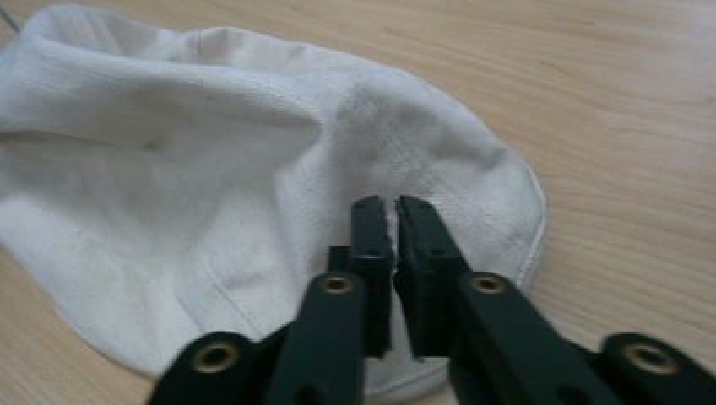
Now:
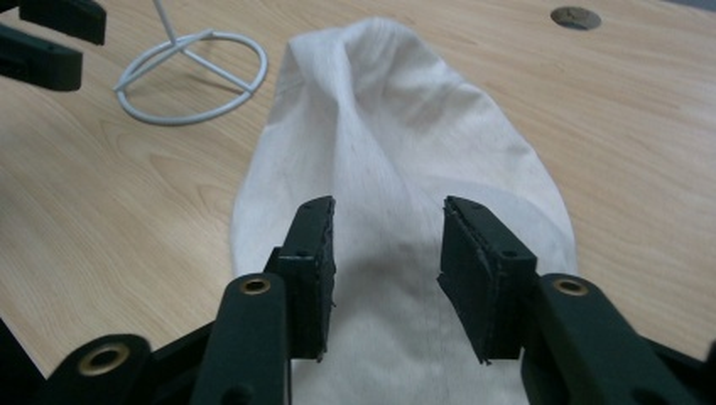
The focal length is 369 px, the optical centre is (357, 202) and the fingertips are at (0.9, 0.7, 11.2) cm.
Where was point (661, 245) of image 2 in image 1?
[579, 174]
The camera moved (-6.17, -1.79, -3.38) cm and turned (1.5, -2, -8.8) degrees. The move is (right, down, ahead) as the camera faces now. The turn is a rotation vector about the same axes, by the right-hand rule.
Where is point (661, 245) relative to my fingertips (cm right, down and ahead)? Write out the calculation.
Same point in image 1: (579, 174)
Lens distortion: small
Corrected for the turn = (579, 174) rotated by (-1.5, 2, 8.8) degrees = (598, 219)
Parallax in x = 598 − 661 = -63 px
Pixels from centre = 598 − 357 = 241 px
Depth = (focal length × move right − pixels from centre × move ahead) / parallax = (369 × (-6.17) − 241 × (-3.38)) / (-63) = (-2276.73 − (-814.58)) / (-63) = -1462.15 / (-63) = 23.2 cm
Right of the camera ≈ 19.4 cm
Down from the camera ≈ 2.8 cm
Offset = (right, down, depth) − fingertips = (19.4, 2.8, 23.2) − (0.9, 0.7, 11.2) = (18.5, 2.1, 12.0) cm
Between the fingers? no
